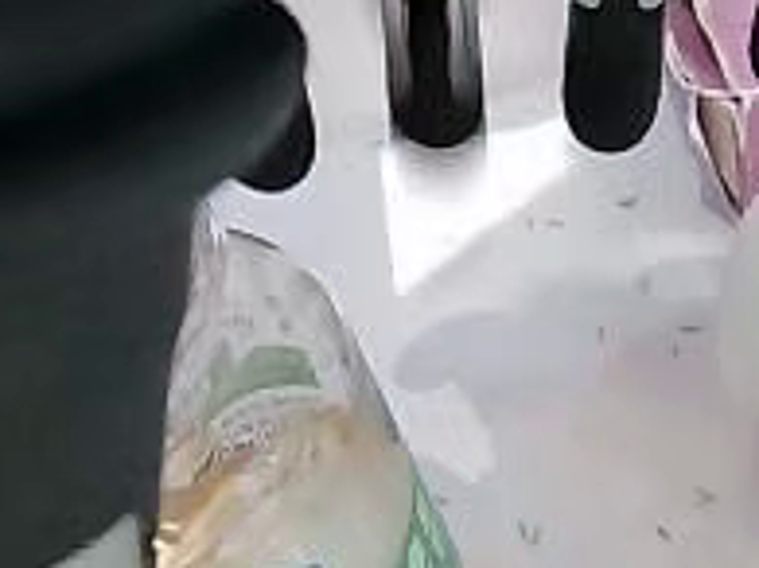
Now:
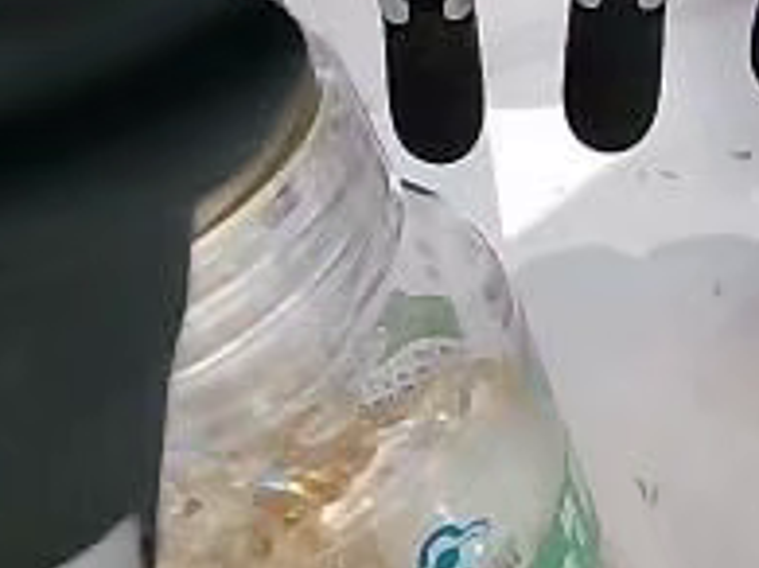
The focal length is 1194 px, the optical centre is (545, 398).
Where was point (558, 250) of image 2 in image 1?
[450, 297]
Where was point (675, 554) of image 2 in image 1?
out of view
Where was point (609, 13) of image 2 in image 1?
on the gripper
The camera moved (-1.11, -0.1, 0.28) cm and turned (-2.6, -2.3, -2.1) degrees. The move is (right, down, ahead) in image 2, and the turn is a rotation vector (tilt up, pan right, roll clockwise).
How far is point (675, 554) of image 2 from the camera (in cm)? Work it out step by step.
In image 1: out of view, so can't triangulate
Depth ≈ 15.9 cm
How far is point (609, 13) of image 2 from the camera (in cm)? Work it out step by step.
In image 1: it moves with the camera, so can't triangulate
Depth ≈ 14.0 cm
